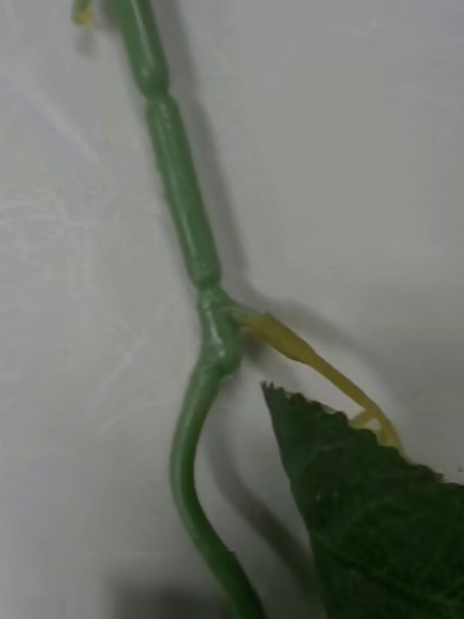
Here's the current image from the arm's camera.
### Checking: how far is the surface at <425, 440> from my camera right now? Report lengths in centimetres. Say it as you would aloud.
Ten centimetres.

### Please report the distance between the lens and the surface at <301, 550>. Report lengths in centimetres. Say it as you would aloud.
Ten centimetres.

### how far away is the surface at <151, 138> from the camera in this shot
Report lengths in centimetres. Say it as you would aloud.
Ten centimetres.

